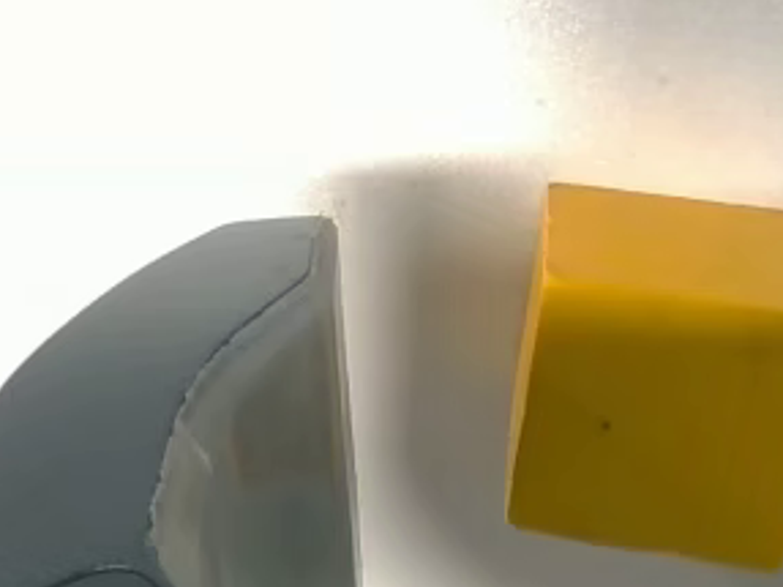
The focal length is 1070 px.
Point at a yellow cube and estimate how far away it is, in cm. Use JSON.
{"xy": [691, 328], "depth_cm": 13.7}
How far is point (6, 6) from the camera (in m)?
0.180
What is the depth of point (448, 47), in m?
0.168
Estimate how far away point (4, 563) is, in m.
0.077
